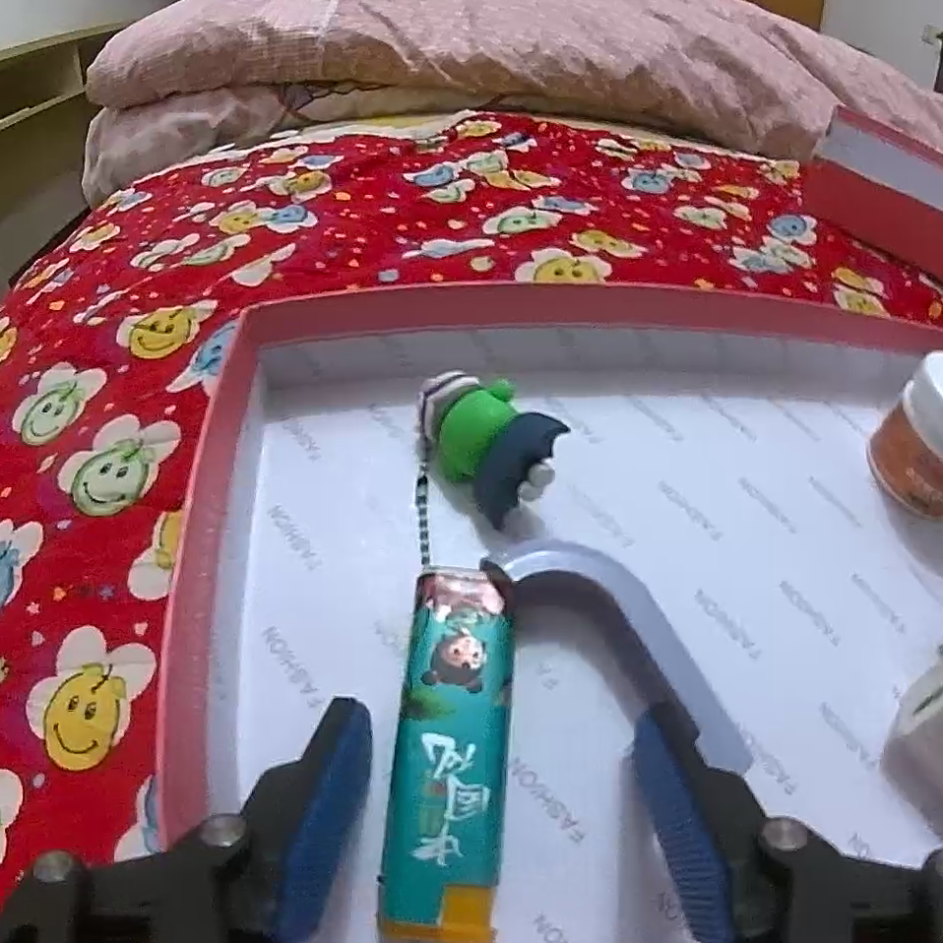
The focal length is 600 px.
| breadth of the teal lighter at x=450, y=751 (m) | 0.022 |
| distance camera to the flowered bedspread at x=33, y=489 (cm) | 15.3 |
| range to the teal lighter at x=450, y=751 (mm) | 115 |
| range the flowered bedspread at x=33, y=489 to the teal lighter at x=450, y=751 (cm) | 15.9 |
